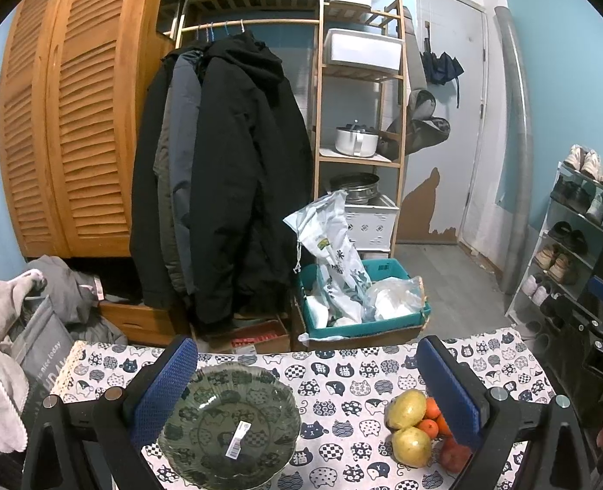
**Question:** How do the spot at (188, 391) and the spot at (447, 304) compare, which is closer to the camera?
**Answer:** the spot at (188, 391)

**Question:** How do the spot at (119, 171) and the spot at (498, 168) compare, which is closer to the camera?
**Answer:** the spot at (119, 171)

**Question:** How do the spot at (457, 272) and the spot at (282, 261) compare, which is closer to the camera?
**Answer:** the spot at (282, 261)

**Question:** Kindly provide the distance between the spot at (457, 272) and the spot at (447, 304).
**Answer:** approx. 0.40 m

